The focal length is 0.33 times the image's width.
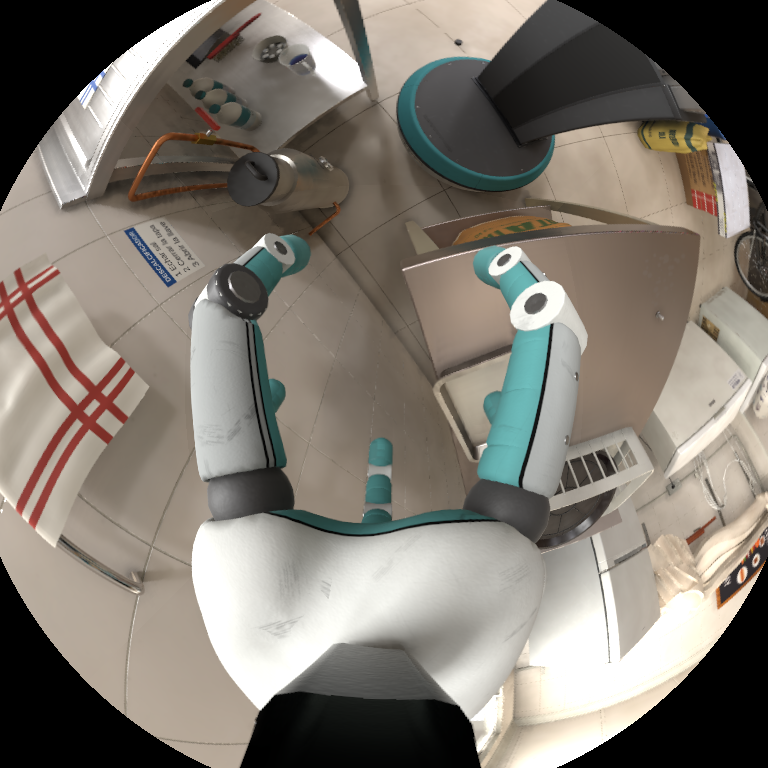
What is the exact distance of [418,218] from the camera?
3.078ft

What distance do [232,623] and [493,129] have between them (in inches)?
41.94

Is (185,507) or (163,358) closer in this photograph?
(185,507)

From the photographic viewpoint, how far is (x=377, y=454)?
180 mm

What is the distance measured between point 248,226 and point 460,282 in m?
0.646

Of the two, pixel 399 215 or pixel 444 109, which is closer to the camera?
pixel 444 109

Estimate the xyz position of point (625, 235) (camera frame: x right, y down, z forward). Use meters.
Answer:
(0.384, -0.236, 0.220)

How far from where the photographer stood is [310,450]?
489 mm

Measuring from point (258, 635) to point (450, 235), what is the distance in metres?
0.994

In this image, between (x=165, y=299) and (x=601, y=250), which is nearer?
(x=601, y=250)

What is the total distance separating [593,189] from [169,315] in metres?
1.678

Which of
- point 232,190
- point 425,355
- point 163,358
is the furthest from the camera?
point 425,355

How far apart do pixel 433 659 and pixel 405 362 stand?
4.199 ft

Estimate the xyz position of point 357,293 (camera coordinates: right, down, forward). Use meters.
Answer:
(-0.121, -0.414, 1.106)

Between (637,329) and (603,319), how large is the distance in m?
0.121

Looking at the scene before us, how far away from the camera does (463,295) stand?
332mm

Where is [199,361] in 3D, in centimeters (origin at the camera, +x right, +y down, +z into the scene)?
(-3.9, -0.5, 4.4)

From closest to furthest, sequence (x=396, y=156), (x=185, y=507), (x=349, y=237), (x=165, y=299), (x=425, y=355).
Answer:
(x=185, y=507), (x=165, y=299), (x=396, y=156), (x=349, y=237), (x=425, y=355)

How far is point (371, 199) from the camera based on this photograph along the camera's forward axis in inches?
35.01

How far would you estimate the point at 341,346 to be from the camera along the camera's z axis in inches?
30.70

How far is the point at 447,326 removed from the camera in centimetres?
36.6

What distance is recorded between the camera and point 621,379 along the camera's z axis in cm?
40.5

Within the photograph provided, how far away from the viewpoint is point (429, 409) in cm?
131.3
